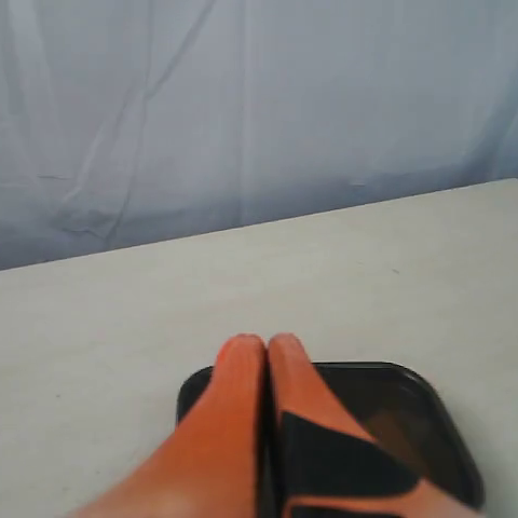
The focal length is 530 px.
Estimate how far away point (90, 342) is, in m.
0.575
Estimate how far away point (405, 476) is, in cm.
6.7
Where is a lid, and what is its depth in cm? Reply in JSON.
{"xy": [422, 416], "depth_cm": 47.1}
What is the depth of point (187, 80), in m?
0.712
